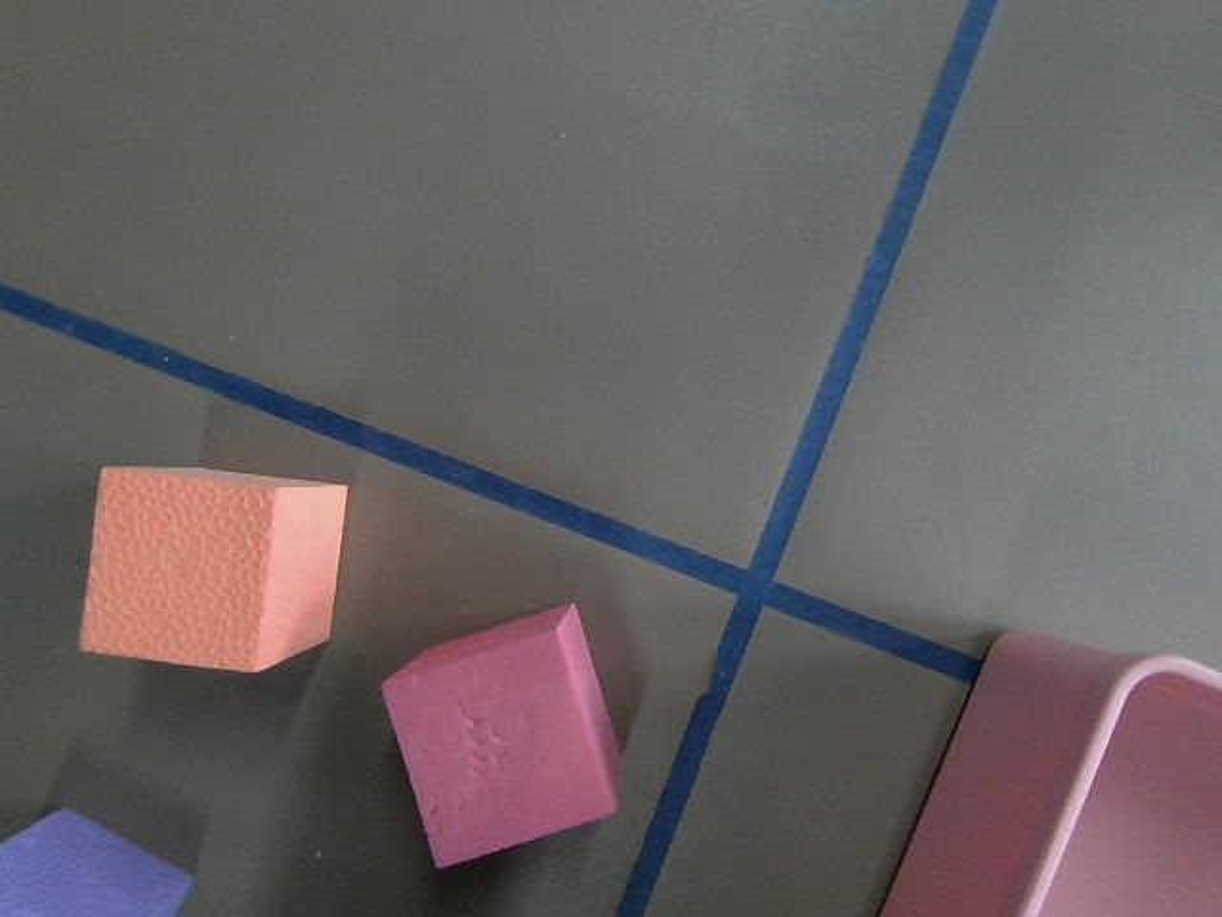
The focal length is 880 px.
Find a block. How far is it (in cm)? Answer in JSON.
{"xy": [214, 564], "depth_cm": 28.4}
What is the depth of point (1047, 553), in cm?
32.7
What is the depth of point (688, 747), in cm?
33.4
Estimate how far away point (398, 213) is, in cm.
34.4
